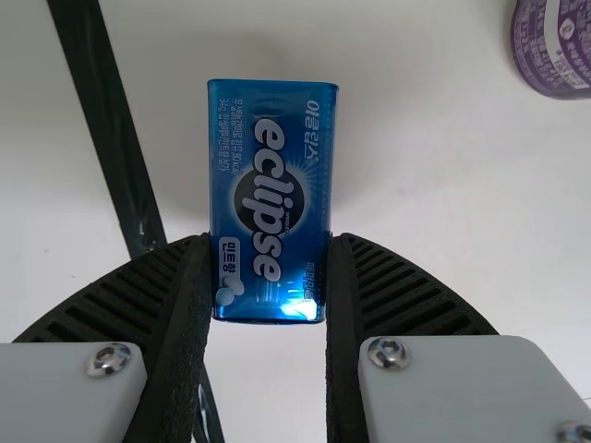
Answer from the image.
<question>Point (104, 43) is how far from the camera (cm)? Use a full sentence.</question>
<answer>In camera coordinates, point (104, 43) has a depth of 14.0 cm.</answer>
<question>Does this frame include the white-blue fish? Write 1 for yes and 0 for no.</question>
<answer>0</answer>
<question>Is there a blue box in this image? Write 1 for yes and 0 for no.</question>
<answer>1</answer>
